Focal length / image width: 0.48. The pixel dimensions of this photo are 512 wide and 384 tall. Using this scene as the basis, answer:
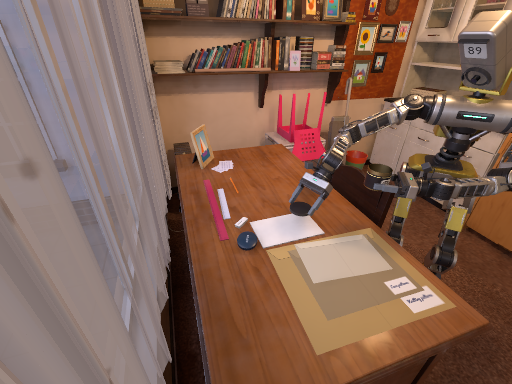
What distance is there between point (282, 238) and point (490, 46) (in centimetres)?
94.6

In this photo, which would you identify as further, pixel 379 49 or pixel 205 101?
pixel 379 49

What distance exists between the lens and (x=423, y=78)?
281.1cm

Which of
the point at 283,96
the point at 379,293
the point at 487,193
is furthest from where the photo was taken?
the point at 283,96

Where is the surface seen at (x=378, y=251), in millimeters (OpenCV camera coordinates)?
(422, 205, 878)

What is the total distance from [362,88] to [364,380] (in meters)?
2.816

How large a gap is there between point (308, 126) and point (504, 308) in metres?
1.949

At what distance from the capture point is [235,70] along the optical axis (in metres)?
2.036

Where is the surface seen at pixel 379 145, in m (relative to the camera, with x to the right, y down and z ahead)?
(1.449, -0.546, 2.990)

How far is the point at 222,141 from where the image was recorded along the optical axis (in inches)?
100.41

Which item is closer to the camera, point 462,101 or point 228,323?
point 228,323

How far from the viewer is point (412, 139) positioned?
2.569 m

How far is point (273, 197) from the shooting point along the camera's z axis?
1.168 m

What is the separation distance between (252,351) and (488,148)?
93.09 inches

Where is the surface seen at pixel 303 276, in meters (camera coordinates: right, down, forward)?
(0.146, 0.259, 0.781)

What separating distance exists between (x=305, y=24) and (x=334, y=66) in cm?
44.0

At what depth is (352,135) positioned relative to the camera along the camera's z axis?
3.664 feet

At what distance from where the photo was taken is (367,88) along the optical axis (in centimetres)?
276.0

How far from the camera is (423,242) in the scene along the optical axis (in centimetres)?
205.8

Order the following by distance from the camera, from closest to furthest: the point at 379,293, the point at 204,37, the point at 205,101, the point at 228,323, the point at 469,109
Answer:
the point at 228,323, the point at 379,293, the point at 469,109, the point at 204,37, the point at 205,101

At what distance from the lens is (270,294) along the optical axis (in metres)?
0.725

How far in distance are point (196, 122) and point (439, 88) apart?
101.23 inches

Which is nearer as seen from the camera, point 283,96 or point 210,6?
point 210,6
